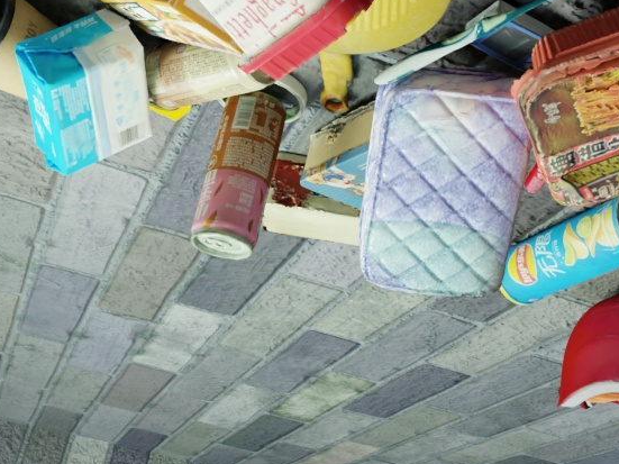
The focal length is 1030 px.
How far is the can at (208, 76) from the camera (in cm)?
88.6
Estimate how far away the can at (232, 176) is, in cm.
92.6
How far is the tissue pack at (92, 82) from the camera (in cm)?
86.6
